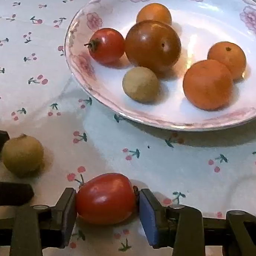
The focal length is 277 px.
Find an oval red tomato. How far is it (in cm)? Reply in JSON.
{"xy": [105, 197], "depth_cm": 13.1}
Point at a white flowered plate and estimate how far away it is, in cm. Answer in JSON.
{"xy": [203, 15], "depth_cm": 24.3}
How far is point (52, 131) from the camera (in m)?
0.205
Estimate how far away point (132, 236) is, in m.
0.156
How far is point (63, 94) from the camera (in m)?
0.223
